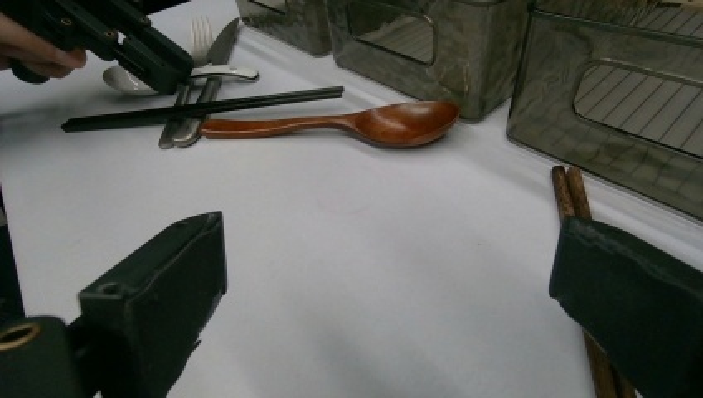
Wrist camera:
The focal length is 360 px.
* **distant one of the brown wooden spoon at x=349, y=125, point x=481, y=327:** The brown wooden spoon at x=349, y=125
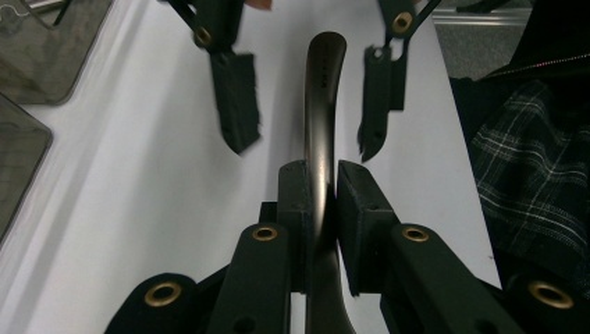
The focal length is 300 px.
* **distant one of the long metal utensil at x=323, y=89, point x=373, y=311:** Point x=373, y=311
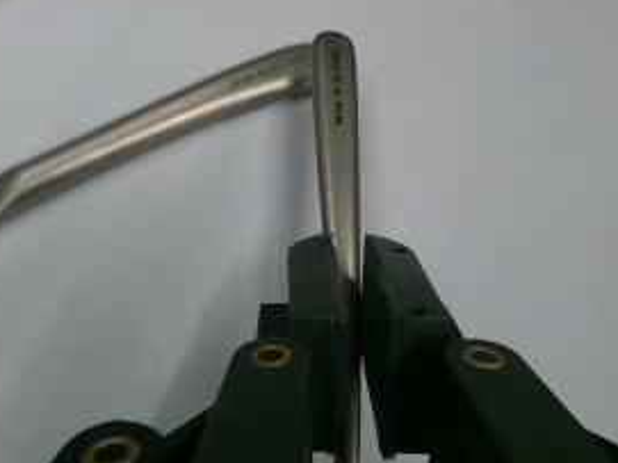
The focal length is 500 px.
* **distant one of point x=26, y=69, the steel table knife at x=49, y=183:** Point x=26, y=69
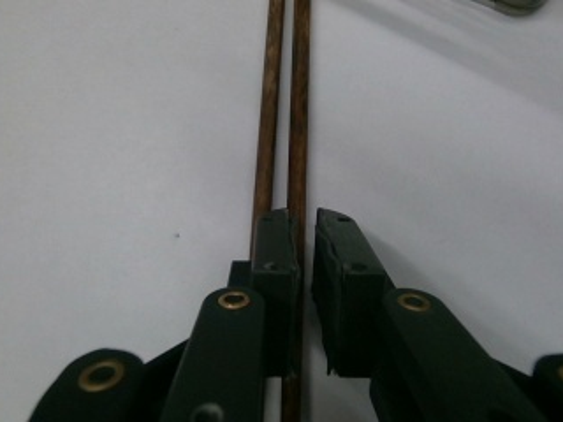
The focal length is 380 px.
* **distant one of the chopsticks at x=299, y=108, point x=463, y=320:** The chopsticks at x=299, y=108
